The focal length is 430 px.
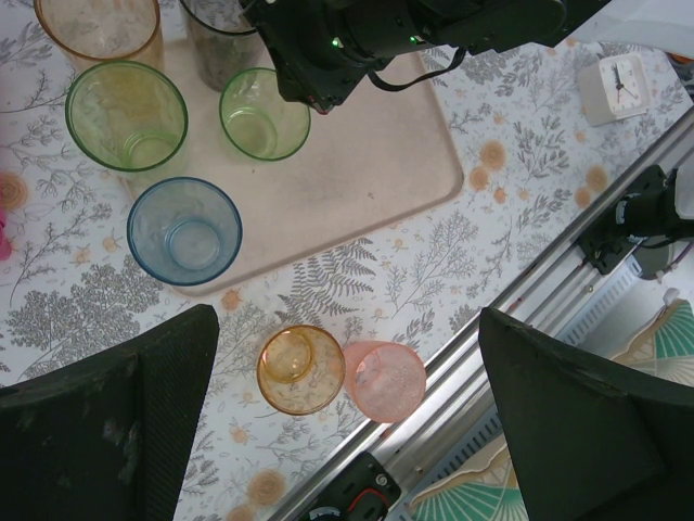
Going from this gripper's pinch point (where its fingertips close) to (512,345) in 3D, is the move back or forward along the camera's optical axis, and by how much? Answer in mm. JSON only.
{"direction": "back", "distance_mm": 31}

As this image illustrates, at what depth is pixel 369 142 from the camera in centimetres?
51.8

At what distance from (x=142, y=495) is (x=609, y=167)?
0.725 metres

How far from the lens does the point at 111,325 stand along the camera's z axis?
429 millimetres

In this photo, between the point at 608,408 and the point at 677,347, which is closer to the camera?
the point at 608,408

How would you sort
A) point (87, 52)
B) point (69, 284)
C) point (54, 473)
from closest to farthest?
1. point (54, 473)
2. point (87, 52)
3. point (69, 284)

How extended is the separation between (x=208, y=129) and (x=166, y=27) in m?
0.119

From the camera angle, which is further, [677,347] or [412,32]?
[677,347]

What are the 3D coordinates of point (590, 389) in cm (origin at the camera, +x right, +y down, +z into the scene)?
(4.7, 2.4, 8.0)

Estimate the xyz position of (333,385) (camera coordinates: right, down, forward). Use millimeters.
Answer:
(-9, 120, 411)

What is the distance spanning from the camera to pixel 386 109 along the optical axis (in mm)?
527

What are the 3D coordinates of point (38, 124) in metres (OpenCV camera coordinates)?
(-0.304, -0.137, 0.420)

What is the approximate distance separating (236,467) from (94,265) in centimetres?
26.0

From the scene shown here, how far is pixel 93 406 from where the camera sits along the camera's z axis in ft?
0.252

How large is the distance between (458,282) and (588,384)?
47.7 centimetres

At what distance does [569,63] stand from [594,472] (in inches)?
27.44

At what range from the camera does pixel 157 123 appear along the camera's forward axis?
0.423 meters

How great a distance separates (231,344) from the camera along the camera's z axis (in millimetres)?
463

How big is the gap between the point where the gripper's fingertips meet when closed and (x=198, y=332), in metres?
0.049

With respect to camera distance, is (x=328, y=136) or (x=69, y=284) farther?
(x=328, y=136)

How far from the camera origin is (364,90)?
52.0 centimetres

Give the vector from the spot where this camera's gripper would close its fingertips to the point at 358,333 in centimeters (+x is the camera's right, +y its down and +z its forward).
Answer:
(1.7, 6.7, 35.6)

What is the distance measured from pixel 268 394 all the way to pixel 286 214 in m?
0.199

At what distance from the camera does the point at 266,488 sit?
466mm

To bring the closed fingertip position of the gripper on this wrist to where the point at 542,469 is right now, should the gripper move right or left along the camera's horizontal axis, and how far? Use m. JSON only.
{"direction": "right", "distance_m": 0.046}

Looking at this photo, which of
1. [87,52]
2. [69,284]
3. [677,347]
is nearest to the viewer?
[87,52]

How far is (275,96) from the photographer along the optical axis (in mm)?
427
